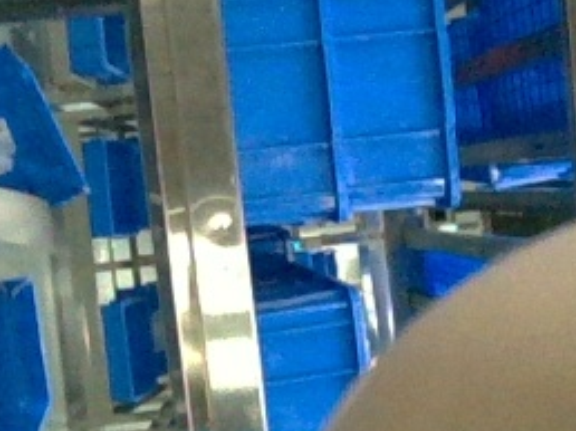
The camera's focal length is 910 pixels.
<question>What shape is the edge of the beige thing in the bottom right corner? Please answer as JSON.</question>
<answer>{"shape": "curved"}</answer>
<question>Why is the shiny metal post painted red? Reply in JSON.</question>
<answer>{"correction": "The shiny metal post isn't red; it is bare silver-coloured metal."}</answer>
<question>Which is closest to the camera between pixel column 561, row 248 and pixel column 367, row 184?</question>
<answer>pixel column 561, row 248</answer>
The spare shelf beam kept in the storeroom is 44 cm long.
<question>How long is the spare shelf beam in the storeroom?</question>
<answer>44 cm</answer>
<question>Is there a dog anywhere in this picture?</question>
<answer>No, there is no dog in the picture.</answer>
